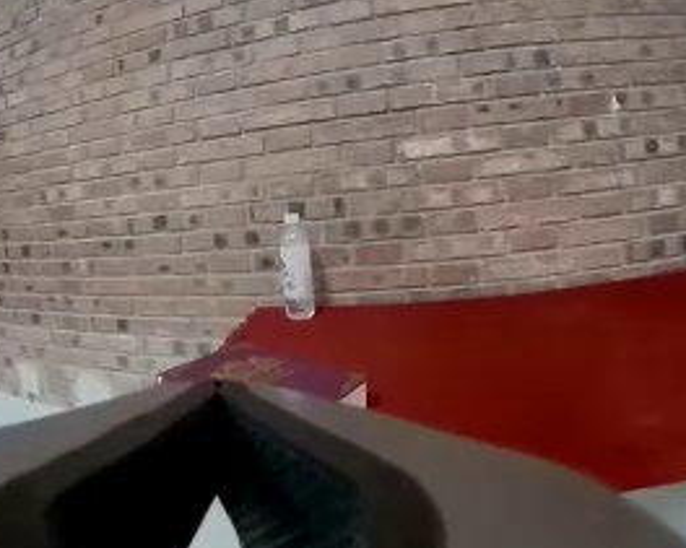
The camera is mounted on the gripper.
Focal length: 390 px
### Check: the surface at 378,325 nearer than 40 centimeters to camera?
No.

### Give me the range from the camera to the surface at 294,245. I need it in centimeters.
82.6

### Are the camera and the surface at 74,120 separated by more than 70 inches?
No.

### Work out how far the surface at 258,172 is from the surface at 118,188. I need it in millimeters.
421

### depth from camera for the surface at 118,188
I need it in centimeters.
95.3

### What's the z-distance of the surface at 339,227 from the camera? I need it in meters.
0.944

